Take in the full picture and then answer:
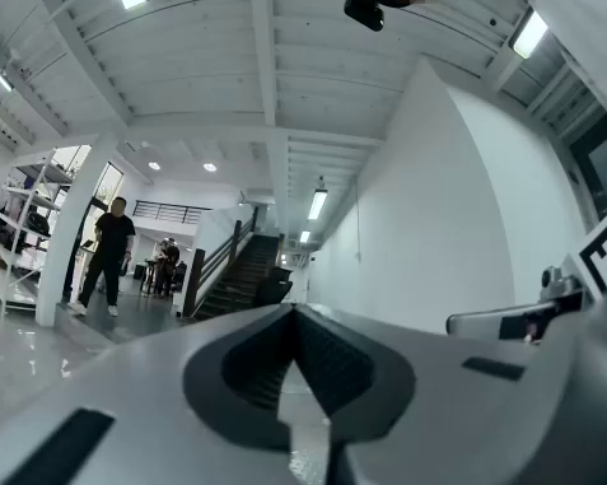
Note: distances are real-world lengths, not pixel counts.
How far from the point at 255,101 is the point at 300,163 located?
1169mm

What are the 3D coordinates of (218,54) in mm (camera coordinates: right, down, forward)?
(-731, -1579, 1071)

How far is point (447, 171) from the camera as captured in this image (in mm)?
971

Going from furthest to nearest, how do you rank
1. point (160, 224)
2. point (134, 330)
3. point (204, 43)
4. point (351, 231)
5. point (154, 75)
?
point (160, 224), point (351, 231), point (134, 330), point (154, 75), point (204, 43)

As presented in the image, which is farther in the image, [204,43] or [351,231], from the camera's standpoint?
[351,231]

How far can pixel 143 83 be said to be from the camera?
4.012 ft

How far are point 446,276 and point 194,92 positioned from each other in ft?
8.768

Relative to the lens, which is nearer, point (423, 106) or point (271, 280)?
point (423, 106)

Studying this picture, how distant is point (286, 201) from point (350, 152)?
163.3 cm

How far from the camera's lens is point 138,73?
108.9cm

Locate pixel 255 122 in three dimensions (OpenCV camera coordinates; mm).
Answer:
(-504, -1234, 1711)

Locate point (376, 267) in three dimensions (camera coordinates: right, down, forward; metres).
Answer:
(0.754, 0.278, 1.966)

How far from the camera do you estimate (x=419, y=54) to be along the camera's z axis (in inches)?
38.16

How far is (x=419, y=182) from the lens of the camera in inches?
50.09

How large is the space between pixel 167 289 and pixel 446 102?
5.872m

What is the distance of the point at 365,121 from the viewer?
1.745 metres

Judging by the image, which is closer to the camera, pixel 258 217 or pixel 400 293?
pixel 400 293

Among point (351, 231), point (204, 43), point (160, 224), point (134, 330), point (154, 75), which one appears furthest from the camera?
point (160, 224)

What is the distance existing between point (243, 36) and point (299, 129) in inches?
40.18

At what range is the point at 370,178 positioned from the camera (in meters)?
2.227

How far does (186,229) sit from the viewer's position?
499.2 centimetres

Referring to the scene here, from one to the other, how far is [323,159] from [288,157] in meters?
0.505

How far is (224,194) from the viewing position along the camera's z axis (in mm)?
5161
